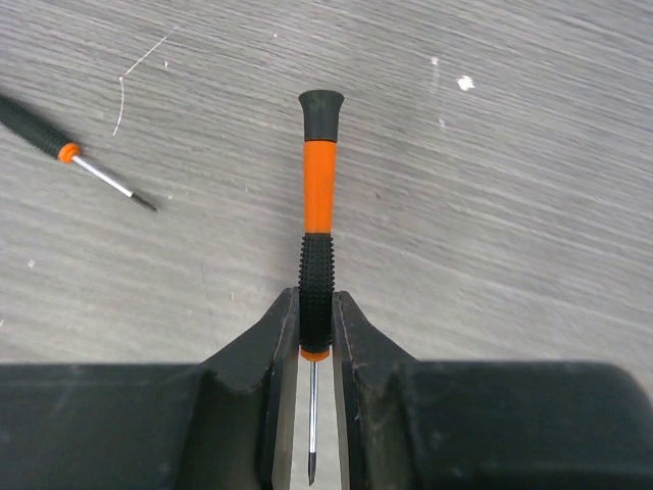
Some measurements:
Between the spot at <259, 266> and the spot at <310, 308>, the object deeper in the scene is the spot at <259, 266>.
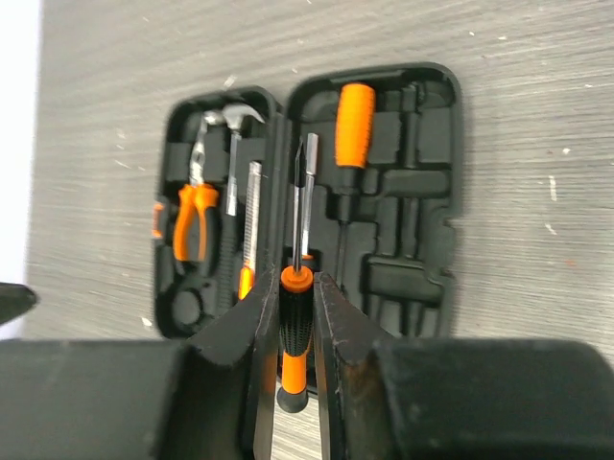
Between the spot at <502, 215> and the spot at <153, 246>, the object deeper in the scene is the spot at <153, 246>.
